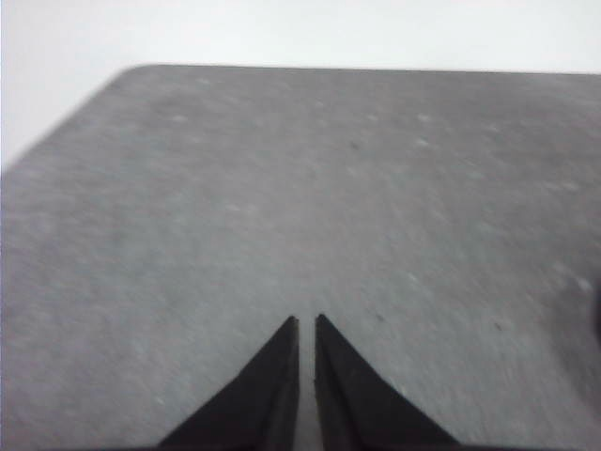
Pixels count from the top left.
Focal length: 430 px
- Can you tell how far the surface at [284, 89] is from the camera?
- About 599 mm
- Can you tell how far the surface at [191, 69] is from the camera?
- About 661 mm
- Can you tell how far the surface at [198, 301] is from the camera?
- About 277 mm
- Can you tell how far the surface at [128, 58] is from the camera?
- About 666 mm
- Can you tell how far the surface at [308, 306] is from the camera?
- About 275 mm
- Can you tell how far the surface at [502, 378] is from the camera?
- About 236 mm
